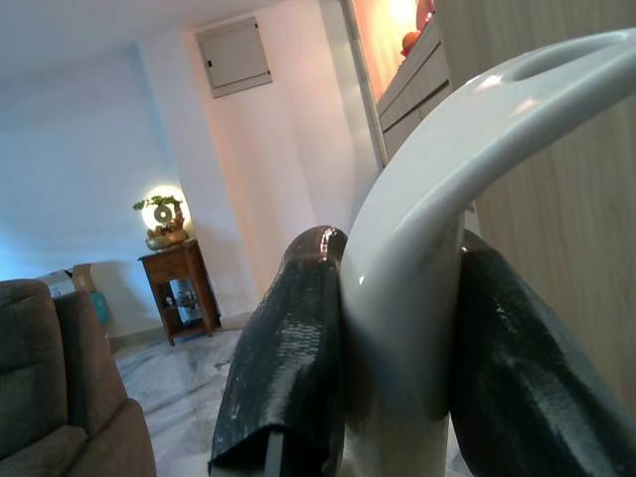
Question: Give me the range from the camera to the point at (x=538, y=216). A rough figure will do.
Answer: About 98 cm.

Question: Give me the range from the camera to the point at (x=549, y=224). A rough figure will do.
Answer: About 98 cm.

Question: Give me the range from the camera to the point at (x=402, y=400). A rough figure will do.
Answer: About 7 cm.

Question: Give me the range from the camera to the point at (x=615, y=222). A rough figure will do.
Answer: About 96 cm.

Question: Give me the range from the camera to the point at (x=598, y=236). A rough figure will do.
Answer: About 97 cm.

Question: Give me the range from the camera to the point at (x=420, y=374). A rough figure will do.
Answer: About 7 cm.

